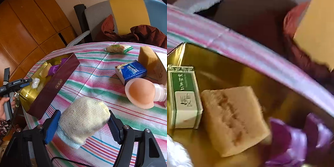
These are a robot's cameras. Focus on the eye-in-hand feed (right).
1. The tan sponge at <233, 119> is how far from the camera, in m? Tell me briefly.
Depth: 0.189 metres.
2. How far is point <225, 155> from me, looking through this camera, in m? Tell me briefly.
About 0.175 metres from the camera.
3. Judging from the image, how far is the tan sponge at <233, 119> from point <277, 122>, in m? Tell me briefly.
Somewhere around 0.057 metres.
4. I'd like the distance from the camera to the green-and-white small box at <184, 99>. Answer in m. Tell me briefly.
Looks like 0.182 metres.
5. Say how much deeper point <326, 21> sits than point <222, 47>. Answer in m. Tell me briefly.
About 0.514 metres further away.
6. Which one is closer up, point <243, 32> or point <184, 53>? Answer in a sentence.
Point <184, 53> is the nearer one.
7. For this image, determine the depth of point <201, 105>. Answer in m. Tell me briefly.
0.185 metres from the camera.
